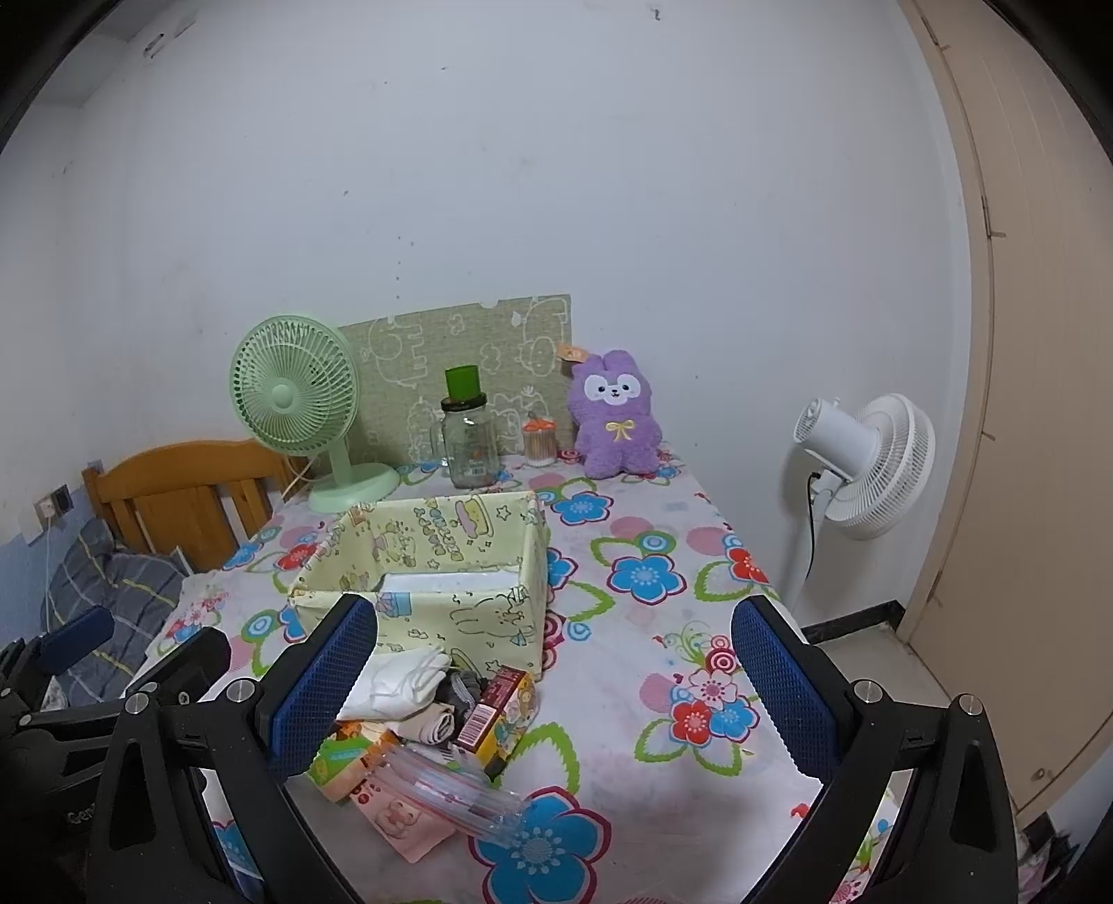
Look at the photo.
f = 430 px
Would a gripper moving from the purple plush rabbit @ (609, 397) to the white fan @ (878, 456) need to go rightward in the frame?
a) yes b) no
a

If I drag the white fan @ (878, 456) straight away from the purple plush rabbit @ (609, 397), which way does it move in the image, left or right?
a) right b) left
a

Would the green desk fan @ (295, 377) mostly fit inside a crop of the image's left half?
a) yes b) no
a

